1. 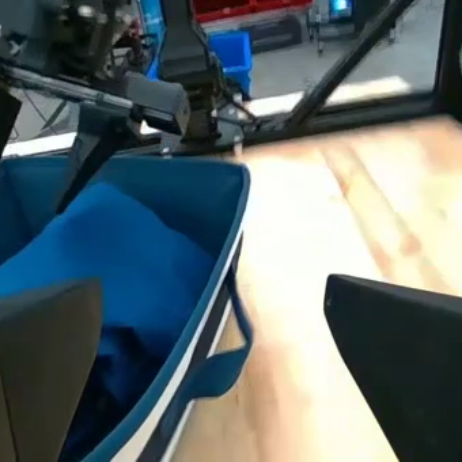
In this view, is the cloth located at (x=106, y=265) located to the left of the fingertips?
yes
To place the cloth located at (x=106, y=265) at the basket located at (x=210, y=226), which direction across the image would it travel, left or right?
right
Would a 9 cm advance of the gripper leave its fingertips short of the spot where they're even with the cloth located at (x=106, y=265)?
yes
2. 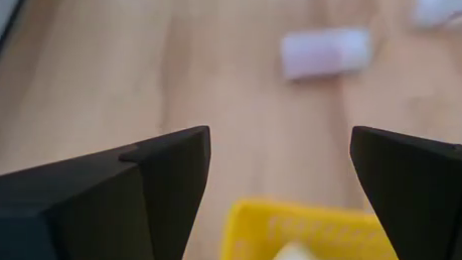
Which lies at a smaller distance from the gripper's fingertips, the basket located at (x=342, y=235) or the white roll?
basket
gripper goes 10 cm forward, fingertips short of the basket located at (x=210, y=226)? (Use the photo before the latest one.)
yes
